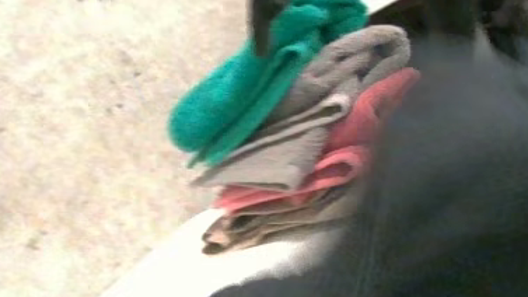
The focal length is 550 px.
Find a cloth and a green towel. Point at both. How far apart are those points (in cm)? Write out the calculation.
Cloth: at (279, 156), depth ≈ 48.5 cm
Green towel: at (217, 115), depth ≈ 52.8 cm
Gap across the image ≈ 7.1 cm
Depth gap = 52.8 − 48.5 = 4.3 cm
Straight-line distance = √(gap across the image² + depth gap²) = √(7.1² + 4.3²) = 8.3 cm
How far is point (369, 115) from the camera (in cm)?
47.6
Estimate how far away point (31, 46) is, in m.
0.761
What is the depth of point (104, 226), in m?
0.752
